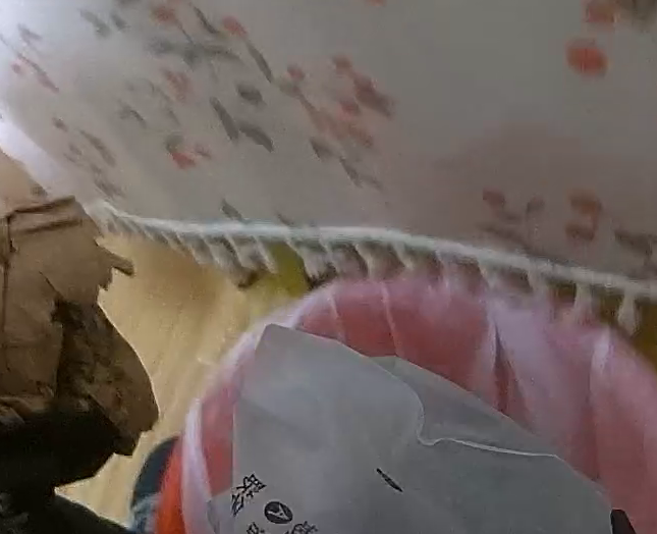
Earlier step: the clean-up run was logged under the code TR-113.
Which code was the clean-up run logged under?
TR-113
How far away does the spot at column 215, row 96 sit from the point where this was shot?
24.6cm
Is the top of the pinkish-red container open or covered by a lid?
It is open, with no lid in view.
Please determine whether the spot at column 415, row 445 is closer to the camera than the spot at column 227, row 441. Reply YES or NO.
YES
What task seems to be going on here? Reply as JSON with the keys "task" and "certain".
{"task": "putting a plastic bag into a lined bin", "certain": false}
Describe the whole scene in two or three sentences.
A pale cloth with a red and grey leafy print and a white tasselled edge hangs across the top of the view. Below it is a pinkish-red container with a thin see-through liner, and a grey-white plastic bag with black printing is in front of it. A crumpled brown item is on the left, with a light wood-coloured floor behind it.
